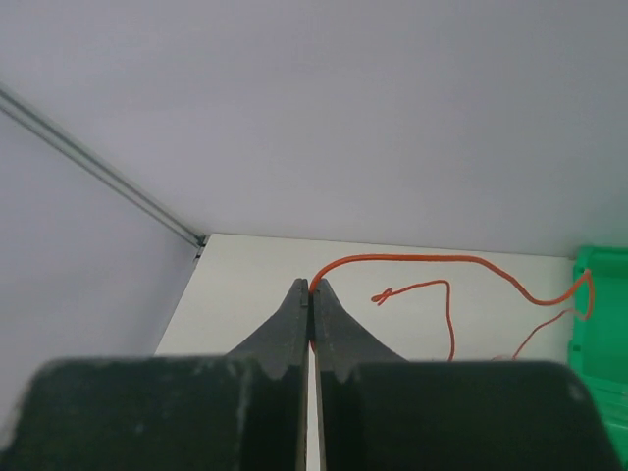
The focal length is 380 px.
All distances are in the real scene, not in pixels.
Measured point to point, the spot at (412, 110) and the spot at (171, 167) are 17.3 in apart.
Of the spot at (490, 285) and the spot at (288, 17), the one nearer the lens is the spot at (288, 17).
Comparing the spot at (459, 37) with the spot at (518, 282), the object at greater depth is the spot at (518, 282).
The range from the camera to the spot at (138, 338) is 32.4 in.
